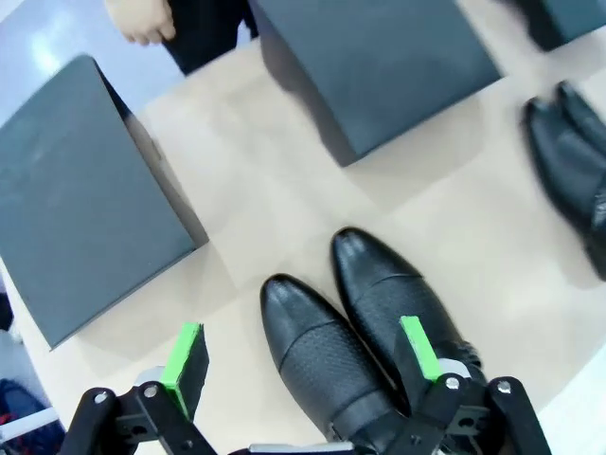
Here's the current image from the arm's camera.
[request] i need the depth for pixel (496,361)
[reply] 331mm
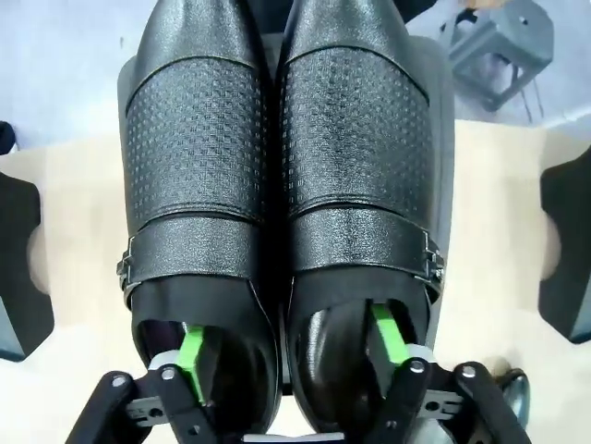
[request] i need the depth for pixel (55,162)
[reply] 292mm
